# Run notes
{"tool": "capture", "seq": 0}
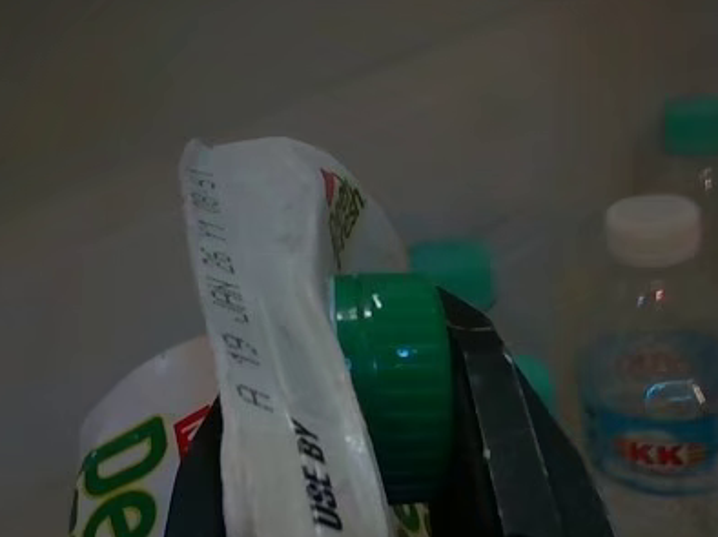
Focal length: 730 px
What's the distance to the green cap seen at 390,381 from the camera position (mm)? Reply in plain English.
Estimated at 78 mm.
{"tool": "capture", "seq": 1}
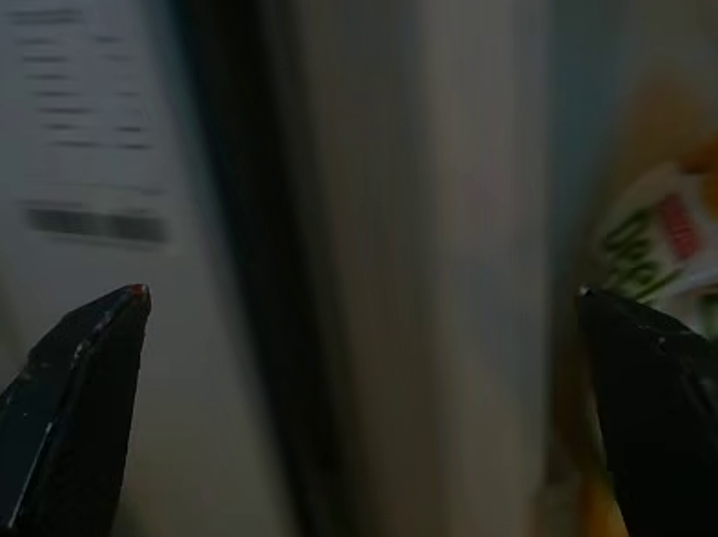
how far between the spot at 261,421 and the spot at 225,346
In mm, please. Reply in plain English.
That's roughly 34 mm.
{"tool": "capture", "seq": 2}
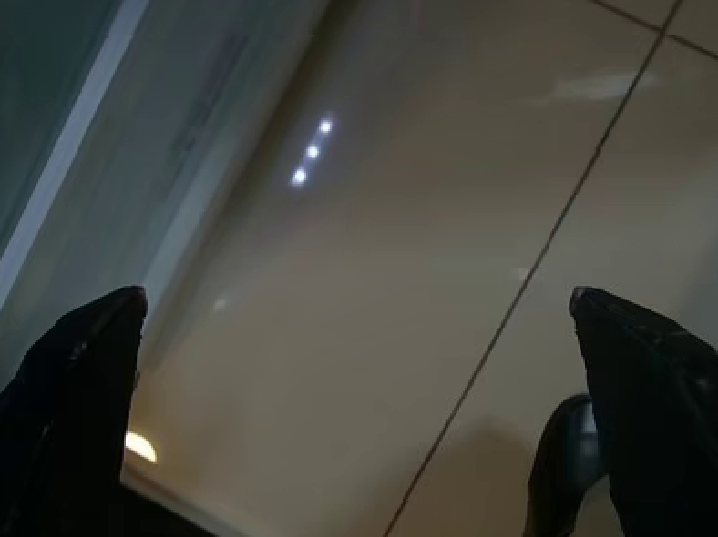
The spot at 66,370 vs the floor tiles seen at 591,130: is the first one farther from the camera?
no
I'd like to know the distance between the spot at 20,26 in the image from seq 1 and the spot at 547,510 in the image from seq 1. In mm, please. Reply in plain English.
I get 225 mm.
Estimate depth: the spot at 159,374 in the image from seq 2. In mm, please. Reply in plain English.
The spot at 159,374 in the image from seq 2 sits about 620 mm away.
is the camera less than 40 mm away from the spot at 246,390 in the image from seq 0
no
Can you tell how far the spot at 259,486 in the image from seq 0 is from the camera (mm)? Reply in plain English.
The depth is 62 mm.
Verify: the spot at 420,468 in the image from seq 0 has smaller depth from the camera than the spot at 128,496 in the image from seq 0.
yes
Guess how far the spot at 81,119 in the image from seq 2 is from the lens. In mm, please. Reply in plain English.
The depth is 307 mm.
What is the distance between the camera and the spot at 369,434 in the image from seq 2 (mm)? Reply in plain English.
Its depth is about 627 mm.
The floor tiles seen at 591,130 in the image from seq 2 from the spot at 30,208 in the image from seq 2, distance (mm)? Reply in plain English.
It comes to 448 mm.
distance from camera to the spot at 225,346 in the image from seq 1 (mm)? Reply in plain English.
The spot at 225,346 in the image from seq 1 sits about 264 mm away.
